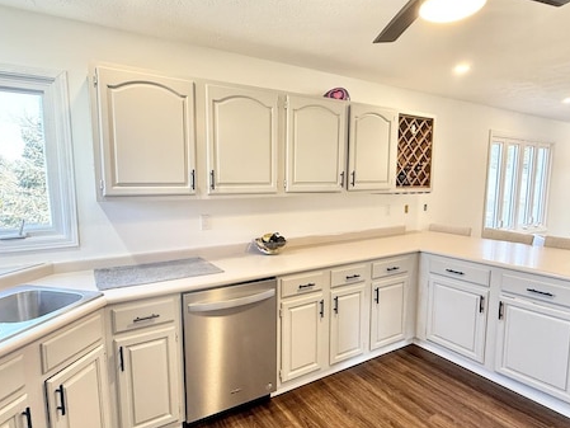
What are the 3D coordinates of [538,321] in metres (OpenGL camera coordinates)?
(1.61, -0.69, -2.18)

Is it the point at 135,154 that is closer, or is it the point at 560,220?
the point at 135,154

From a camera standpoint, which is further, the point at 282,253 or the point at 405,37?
the point at 282,253

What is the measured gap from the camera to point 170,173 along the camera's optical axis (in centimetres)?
196

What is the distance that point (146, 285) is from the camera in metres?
1.77

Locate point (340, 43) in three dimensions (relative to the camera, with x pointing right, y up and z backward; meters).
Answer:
(0.38, 1.19, -2.35)

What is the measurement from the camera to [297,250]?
2748mm

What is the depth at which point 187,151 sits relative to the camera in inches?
78.7

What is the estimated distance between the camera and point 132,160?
1.85 metres

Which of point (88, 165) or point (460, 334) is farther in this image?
point (460, 334)

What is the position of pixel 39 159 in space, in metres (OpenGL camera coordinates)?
(-1.50, 0.33, -1.94)

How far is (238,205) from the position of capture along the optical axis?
101 inches

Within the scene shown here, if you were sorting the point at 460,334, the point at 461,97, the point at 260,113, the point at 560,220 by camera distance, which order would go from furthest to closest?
1. the point at 560,220
2. the point at 461,97
3. the point at 460,334
4. the point at 260,113

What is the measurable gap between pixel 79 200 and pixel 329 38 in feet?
6.39

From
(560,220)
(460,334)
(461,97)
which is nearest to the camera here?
(460,334)

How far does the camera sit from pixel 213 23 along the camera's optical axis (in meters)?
2.01

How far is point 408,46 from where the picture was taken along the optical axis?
7.91ft

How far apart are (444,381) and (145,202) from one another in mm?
2503

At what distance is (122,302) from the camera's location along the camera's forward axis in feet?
5.30

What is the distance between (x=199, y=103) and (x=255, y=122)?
0.39 m

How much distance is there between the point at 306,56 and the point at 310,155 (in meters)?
0.79

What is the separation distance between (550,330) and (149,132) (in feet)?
8.97

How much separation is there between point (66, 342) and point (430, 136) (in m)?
3.21
